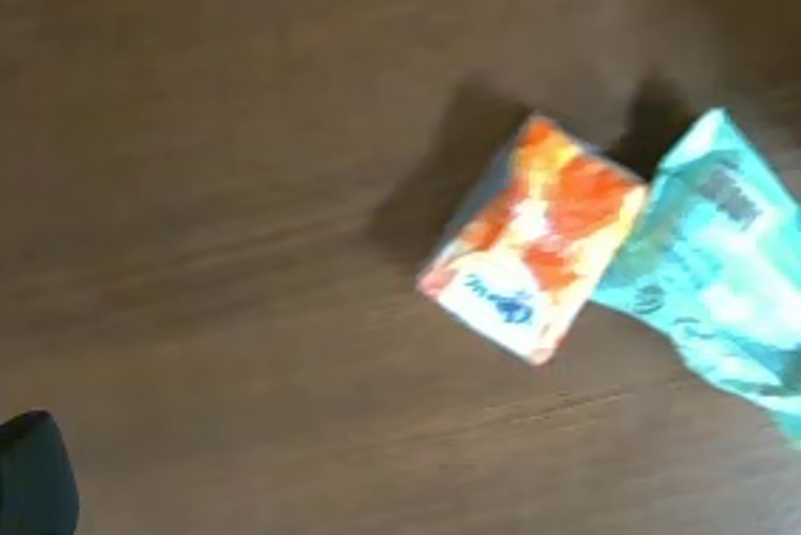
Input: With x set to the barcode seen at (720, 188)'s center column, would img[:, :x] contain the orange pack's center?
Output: yes
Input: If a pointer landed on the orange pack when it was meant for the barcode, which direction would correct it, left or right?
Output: right
